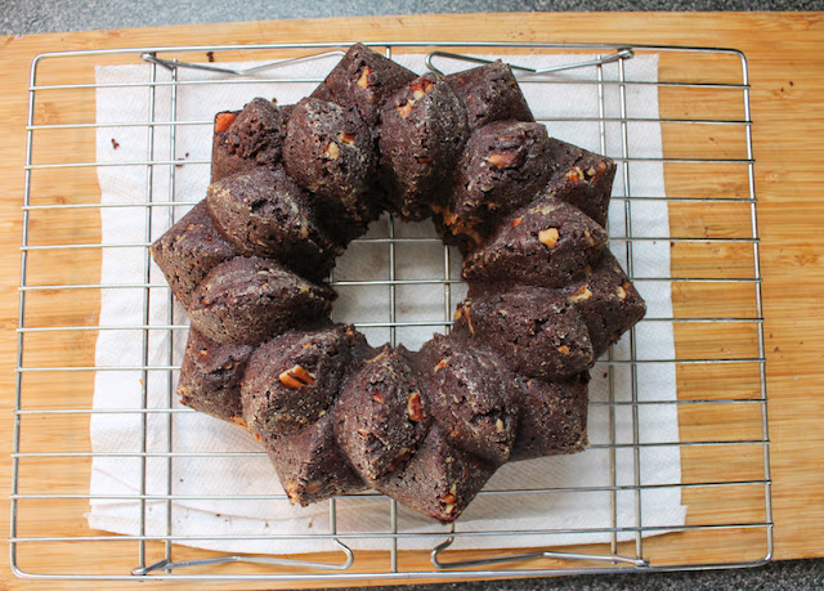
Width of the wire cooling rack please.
Roughly 393 millimetres.
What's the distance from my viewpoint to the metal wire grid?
Roughly 436 millimetres.
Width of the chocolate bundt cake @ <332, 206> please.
Roughly 220 millimetres.
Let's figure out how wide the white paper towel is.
Roughly 298 millimetres.
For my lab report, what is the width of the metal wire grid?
Roughly 383 millimetres.
